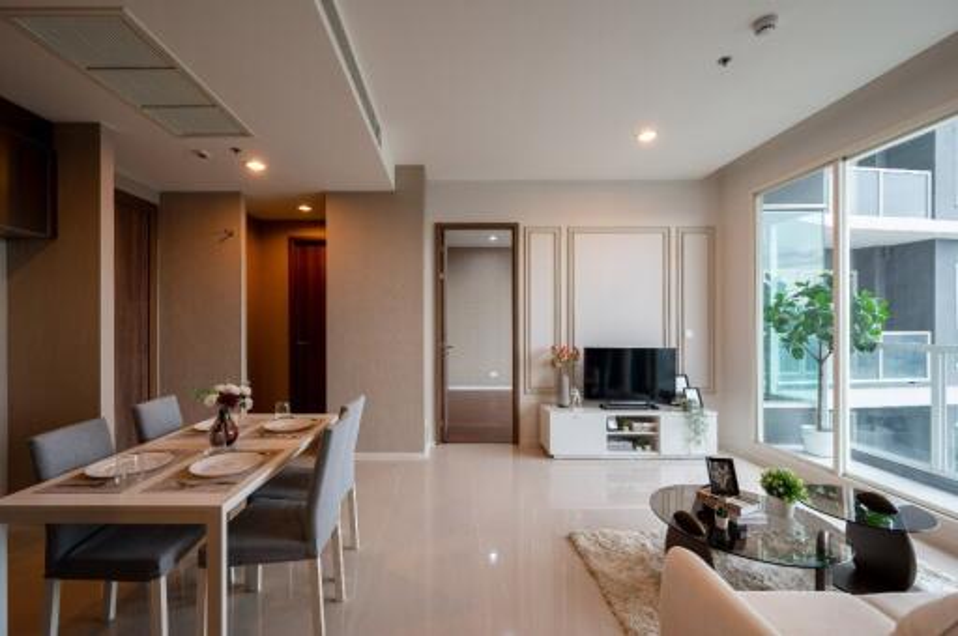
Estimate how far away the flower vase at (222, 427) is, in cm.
209.6
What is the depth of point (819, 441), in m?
3.657
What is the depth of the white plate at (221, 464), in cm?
184.6
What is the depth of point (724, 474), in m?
2.359
